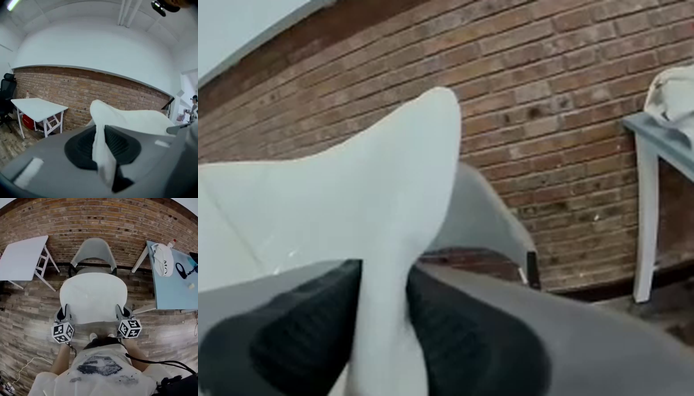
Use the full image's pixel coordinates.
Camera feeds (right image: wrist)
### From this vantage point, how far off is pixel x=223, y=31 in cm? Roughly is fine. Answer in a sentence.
The z-distance from the camera to pixel x=223, y=31 is 69cm.

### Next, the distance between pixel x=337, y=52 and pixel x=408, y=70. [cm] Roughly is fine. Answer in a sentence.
As the crow flies, pixel x=337, y=52 to pixel x=408, y=70 is 29cm.

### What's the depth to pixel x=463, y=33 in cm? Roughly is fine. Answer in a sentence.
Pixel x=463, y=33 sits 76cm from the camera.

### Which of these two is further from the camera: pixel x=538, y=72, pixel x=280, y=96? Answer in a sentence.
Out of pixel x=538, y=72 and pixel x=280, y=96, the one further from the camera is pixel x=280, y=96.

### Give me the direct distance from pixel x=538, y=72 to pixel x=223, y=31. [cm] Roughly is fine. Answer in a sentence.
The Euclidean distance from pixel x=538, y=72 to pixel x=223, y=31 measures 120cm.

